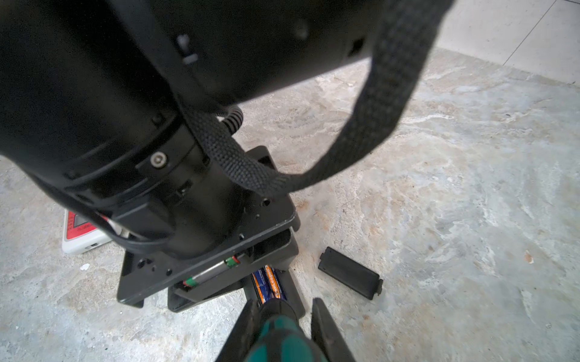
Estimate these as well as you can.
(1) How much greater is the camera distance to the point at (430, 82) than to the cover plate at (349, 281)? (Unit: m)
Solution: 0.129 metres.
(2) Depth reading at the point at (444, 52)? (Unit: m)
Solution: 0.355 metres.
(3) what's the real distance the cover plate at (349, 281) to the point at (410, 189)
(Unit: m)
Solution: 0.127 metres.
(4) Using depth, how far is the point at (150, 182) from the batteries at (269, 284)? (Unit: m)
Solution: 0.141 metres.
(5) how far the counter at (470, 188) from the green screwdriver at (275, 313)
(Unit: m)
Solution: 0.273 metres.
